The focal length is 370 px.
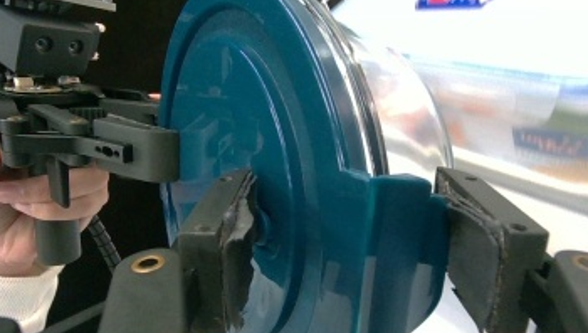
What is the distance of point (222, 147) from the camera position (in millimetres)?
137

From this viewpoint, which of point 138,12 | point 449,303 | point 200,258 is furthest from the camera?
point 138,12

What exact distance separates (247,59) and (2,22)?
0.589 ft

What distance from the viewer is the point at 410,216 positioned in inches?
2.80

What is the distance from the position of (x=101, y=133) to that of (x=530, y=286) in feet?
0.558

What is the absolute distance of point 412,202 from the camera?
0.071 meters

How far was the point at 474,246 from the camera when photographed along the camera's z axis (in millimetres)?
74

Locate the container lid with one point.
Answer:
[563,22]

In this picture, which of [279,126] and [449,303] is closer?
[279,126]

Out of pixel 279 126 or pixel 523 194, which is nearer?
pixel 279 126

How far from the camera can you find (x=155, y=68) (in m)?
1.142

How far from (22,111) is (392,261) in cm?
20.2

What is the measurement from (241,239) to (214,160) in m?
0.078

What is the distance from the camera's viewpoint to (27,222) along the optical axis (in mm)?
262

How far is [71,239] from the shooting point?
26.6 centimetres

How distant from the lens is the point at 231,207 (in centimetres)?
7.8

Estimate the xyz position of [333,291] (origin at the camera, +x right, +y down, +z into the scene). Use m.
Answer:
(0.009, 0.028, 0.080)

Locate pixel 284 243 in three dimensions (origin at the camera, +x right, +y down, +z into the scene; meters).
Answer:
(-0.002, 0.019, 0.093)
